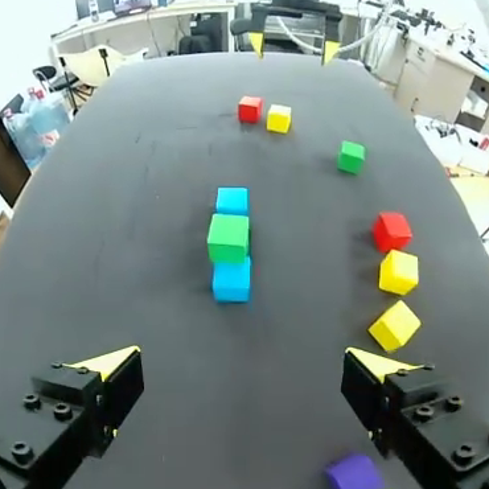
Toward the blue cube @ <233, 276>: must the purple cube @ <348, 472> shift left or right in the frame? Left.
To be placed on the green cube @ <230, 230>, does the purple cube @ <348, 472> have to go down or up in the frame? Up.
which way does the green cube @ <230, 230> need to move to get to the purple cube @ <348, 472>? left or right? Right.
